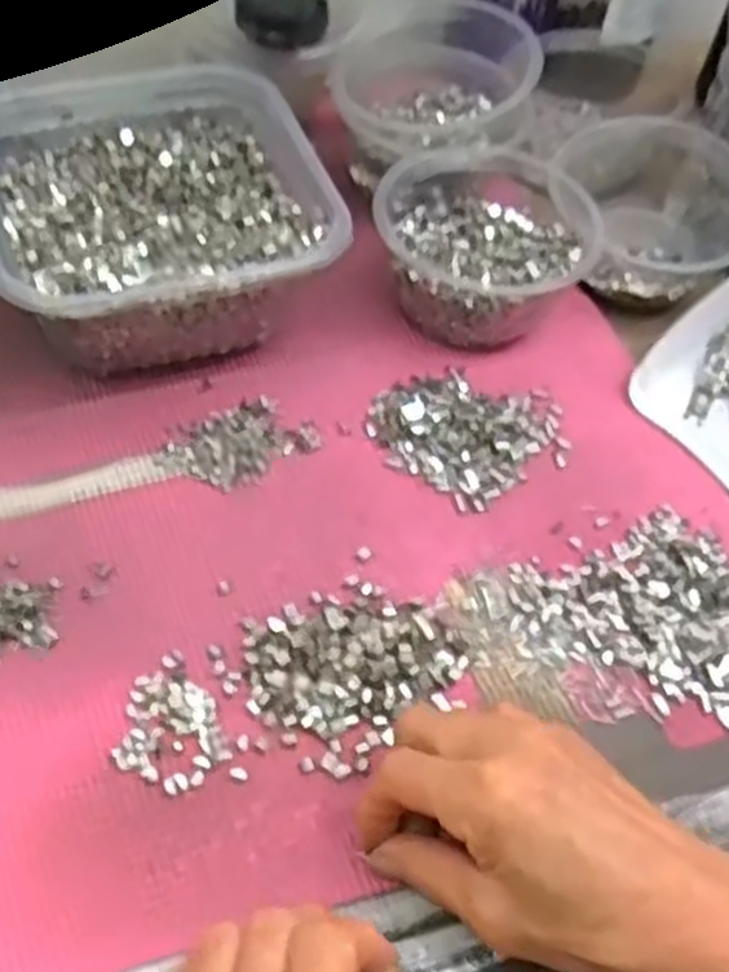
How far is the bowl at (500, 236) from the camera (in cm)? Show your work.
Opposite edges: (374, 221), (602, 221)
Actual size ≈ 12.5 cm
Size in the image = 602 − 374 = 228 px
Focal length ≈ 1010 px
Distance from the camera = focal length × actual size / size in the image = 1010 × 12.5 / 228 = 55.4 cm
